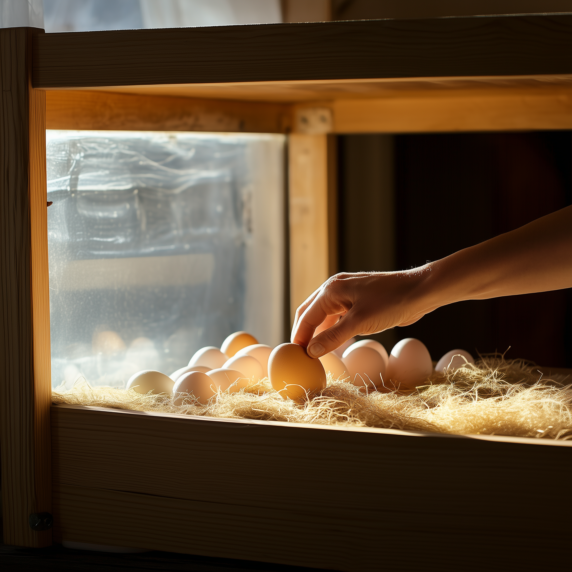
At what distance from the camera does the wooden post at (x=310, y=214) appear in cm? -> 117.2 cm.
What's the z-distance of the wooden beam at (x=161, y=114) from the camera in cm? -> 98.8 cm.
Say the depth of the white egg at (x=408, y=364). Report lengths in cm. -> 93.7 cm.
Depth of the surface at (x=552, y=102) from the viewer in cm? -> 106.9 cm.
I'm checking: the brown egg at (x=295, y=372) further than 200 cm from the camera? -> No.
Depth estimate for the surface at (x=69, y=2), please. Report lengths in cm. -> 98.4 cm.
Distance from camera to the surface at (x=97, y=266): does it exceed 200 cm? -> No.
